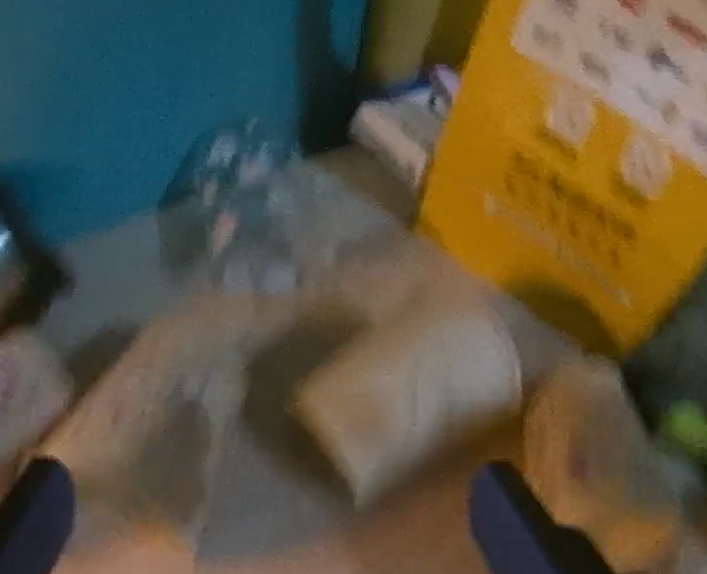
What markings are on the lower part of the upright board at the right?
It has blurry lines of dark and pale lettering.
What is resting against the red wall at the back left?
The surface at the back left is blue, not red, and a clear, shiny item with pale and orange bits is in front of it.
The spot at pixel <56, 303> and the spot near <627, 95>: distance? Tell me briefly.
Just about 30.1 centimetres.
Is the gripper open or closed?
It is open.
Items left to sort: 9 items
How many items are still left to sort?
9 items
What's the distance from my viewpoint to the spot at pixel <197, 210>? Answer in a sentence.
Its depth is about 34.8 centimetres.
